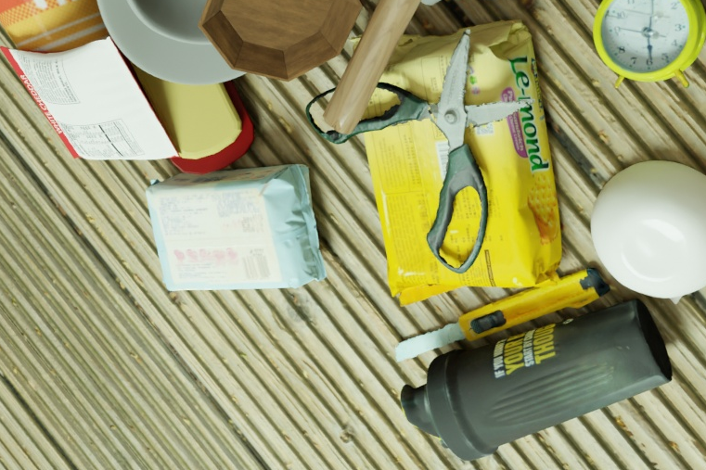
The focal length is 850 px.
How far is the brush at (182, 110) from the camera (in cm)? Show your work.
Opposite edges: (125, 61), (248, 150)
Actual size parallel to the image plane ~ 14.2 cm
Apparent size = sqrt((248 - 125)**2 + (150 - 61)**2) = 152 px
Distance from the camera = focal length * actual size / apparent size = 850 * 14.2 / 152 = 79.4 cm
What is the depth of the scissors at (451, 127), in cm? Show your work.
Opposite edges: (314, 97), (471, 266)
Actual size parallel to the image plane ~ 18.6 cm
Apparent size = sqrt((471 - 314)**2 + (266 - 97)**2) = 231 px
Distance from the camera = focal length * actual size / apparent size = 850 * 18.6 / 231 = 68.4 cm
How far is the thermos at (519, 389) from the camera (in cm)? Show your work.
Opposite edges: (413, 425), (656, 327)
Actual size parallel to the image plane ~ 22.6 cm
Apparent size = sqrt((656 - 413)**2 + (425 - 327)**2) = 262 px
Distance from the camera = focal length * actual size / apparent size = 850 * 22.6 / 262 = 73.3 cm
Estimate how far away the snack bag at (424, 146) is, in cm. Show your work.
Opposite edges: (439, 36), (480, 287)
Actual size parallel to the image plane ~ 21.6 cm
Apparent size = sqrt((480 - 439)**2 + (287 - 36)**2) = 254 px
Distance from the camera = focal length * actual size / apparent size = 850 * 21.6 / 254 = 72.3 cm
